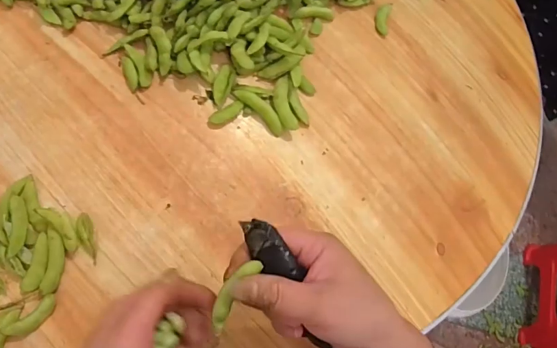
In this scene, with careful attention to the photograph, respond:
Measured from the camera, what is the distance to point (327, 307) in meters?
0.247

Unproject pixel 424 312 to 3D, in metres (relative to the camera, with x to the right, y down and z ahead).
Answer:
(0.147, 0.127, 0.378)

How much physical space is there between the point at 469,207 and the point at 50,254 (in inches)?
16.60

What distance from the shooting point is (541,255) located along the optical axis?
1.316m

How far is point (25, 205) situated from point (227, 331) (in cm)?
20.2

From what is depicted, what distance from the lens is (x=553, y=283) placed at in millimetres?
1233

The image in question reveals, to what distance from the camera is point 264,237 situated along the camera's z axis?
26.0 cm

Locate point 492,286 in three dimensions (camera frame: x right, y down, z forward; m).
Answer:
(0.565, 0.256, 0.961)

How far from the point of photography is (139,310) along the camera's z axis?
0.239 m

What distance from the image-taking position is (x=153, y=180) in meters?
0.348

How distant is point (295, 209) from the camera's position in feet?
1.225

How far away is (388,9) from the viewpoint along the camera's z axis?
0.493 metres

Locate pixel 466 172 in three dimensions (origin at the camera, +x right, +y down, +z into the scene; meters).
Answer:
(0.216, -0.010, 0.448)

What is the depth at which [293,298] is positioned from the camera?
247 millimetres
